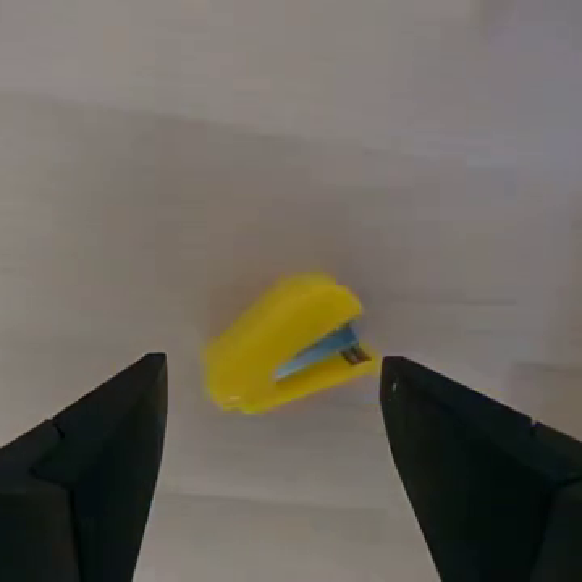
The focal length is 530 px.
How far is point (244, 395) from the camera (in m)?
0.12
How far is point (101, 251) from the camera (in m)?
0.13
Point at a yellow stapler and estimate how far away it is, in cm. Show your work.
Position in the image: (282, 343)
Edge pixels: (206, 370), (359, 314)
Apparent span = √((359 − 206)² + (370 − 314)²) = 163 px
Real span ≈ 3.8 cm
Depth = focal length × real span / apparent span = 530 × 3.8 / 163 = 12.4 cm
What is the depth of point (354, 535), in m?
0.14
